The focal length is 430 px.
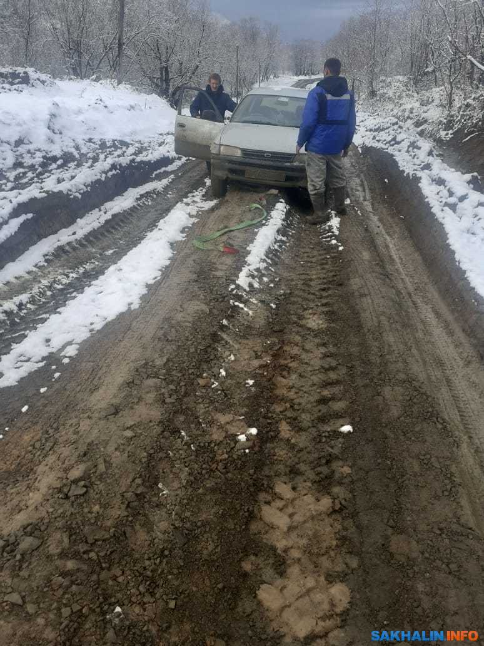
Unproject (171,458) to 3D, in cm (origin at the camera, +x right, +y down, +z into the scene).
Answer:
(-44, 83, 267)

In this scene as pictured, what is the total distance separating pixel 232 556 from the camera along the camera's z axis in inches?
85.0

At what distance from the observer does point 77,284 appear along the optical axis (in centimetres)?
475

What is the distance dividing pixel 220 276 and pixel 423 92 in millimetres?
19034

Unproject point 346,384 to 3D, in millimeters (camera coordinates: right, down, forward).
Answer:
(801, 469, 3340)

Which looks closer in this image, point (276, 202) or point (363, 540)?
point (363, 540)

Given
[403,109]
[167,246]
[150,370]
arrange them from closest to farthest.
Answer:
[150,370] → [167,246] → [403,109]

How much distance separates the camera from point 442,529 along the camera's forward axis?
2.28m

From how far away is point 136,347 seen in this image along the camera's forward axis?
12.1 feet

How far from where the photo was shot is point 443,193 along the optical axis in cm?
702

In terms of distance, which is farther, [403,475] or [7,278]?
[7,278]

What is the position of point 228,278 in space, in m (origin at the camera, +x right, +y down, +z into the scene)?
(-0.15, -0.49, 4.84)

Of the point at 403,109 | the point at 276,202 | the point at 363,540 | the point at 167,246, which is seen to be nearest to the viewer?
the point at 363,540

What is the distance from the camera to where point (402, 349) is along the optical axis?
3746 millimetres

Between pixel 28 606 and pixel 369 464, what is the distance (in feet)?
6.28

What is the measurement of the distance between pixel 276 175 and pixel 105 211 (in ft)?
9.07

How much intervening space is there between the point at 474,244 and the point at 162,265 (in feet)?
12.5

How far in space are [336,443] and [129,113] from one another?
1422 centimetres

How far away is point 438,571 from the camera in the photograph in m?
2.07

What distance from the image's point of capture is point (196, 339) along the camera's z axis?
150 inches

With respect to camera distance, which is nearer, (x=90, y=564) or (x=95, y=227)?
(x=90, y=564)

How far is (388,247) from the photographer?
5.95 metres

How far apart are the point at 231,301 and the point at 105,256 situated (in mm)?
2035
